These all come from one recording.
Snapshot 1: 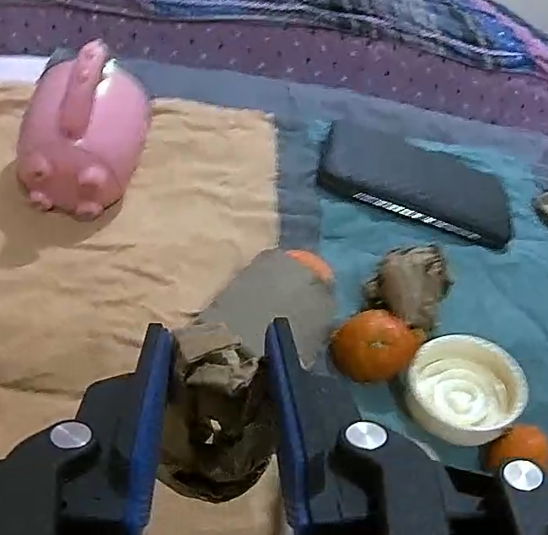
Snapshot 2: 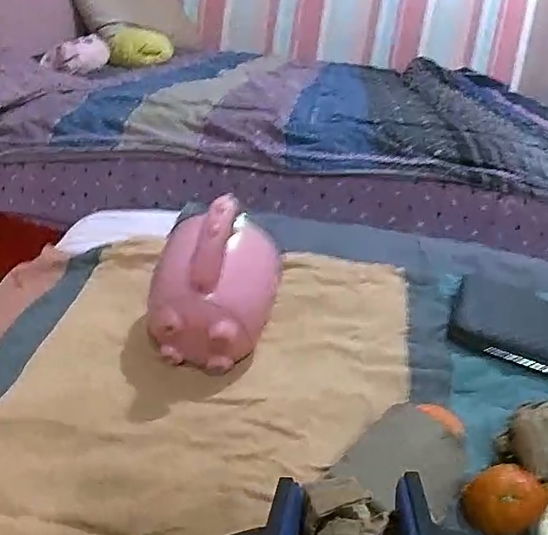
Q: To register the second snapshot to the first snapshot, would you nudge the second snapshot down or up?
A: Up.
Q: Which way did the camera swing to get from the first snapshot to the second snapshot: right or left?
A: Left.
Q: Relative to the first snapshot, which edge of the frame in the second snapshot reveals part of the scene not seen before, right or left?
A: Left.
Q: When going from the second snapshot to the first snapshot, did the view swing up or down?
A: Down.
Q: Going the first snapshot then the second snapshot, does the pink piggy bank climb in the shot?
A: No.
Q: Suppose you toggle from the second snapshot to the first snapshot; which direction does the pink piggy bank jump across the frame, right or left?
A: Left.
